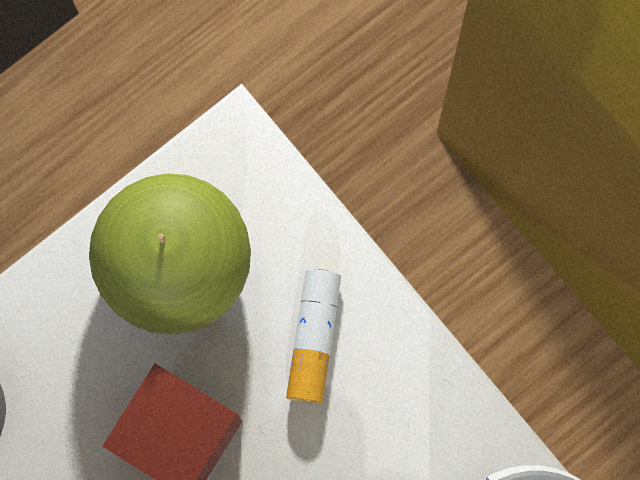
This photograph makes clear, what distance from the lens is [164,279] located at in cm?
78.6

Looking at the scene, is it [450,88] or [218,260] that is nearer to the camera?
[218,260]

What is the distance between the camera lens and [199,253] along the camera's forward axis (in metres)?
0.788

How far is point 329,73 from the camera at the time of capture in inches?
59.10

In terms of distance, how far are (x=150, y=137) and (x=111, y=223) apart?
0.701 metres

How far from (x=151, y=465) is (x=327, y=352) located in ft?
0.346

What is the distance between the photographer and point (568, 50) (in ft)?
3.366

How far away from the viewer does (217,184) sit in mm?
865

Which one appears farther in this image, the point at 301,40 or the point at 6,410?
the point at 301,40

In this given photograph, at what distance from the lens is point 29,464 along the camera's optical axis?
84.0 centimetres

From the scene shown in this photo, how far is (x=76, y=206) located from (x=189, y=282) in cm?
71.1

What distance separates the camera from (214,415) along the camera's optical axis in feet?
2.616

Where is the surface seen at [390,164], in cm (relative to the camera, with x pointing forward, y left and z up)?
(148.5, -6.2, 6.6)

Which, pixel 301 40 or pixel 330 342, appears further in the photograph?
pixel 301 40

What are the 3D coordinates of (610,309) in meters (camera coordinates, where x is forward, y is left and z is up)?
(1.389, -0.238, -0.057)

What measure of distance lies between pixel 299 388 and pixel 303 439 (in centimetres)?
3.0

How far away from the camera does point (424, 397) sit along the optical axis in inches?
33.23
